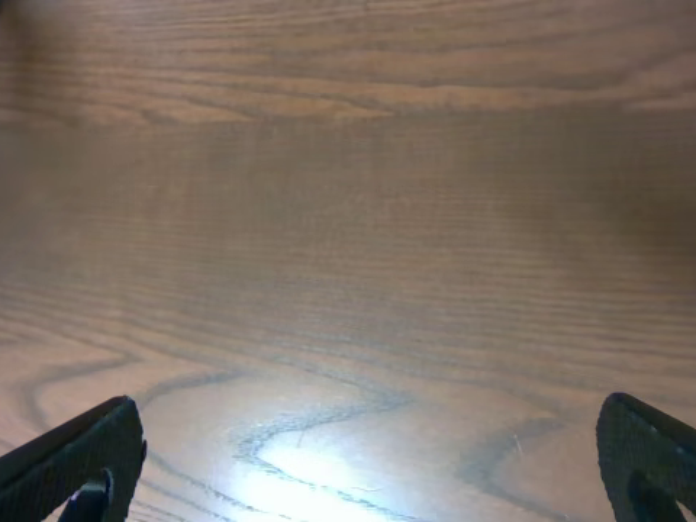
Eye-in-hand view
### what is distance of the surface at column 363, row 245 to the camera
30.0 centimetres

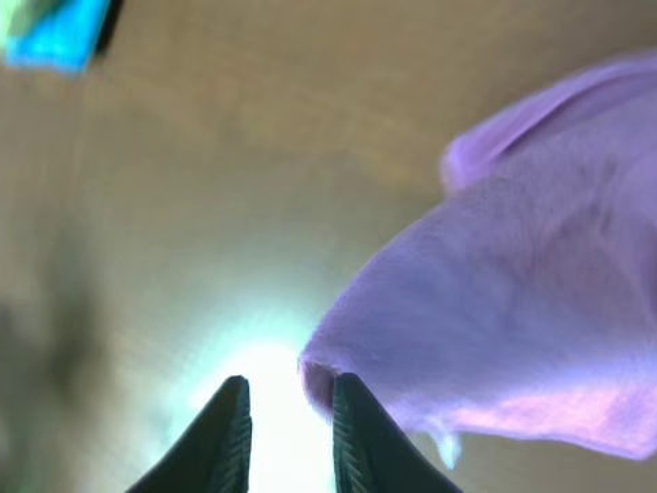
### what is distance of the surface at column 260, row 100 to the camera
30.7 centimetres

